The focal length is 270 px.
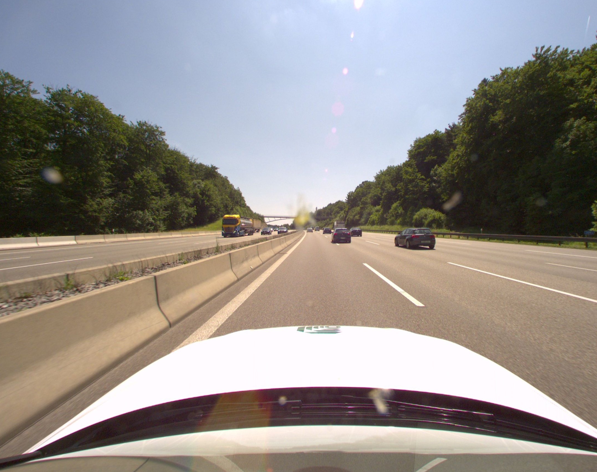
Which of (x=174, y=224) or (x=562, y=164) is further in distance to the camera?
(x=174, y=224)

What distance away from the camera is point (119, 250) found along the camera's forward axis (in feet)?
65.4

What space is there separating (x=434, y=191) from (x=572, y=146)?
35.6 metres

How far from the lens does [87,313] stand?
3.06 metres

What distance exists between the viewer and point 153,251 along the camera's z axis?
750 inches

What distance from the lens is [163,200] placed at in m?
70.2

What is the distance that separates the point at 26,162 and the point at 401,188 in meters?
87.9

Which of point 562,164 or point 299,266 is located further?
point 562,164

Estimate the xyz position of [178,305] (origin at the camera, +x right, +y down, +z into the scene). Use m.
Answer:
(-2.01, 1.16, 4.74)

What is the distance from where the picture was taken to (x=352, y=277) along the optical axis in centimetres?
806

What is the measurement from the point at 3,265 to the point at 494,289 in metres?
11.1

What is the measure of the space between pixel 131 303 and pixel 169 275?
0.99 metres

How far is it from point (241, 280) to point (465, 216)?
55.1 m

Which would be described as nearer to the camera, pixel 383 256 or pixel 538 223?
pixel 383 256

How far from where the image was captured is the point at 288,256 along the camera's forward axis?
14.0 metres

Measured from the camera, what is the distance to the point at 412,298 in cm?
544

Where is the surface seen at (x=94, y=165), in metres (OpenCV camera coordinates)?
(-39.42, -13.56, 54.16)

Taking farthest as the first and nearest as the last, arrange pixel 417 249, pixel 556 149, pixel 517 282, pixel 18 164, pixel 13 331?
pixel 18 164 > pixel 556 149 > pixel 417 249 > pixel 517 282 > pixel 13 331

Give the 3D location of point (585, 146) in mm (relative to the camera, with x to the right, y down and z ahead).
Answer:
(31935, -9792, 27257)

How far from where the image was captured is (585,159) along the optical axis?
27.5m

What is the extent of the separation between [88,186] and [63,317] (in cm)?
6566

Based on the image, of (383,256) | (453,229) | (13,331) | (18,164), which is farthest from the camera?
(18,164)

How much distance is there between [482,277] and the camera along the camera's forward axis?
7.59m
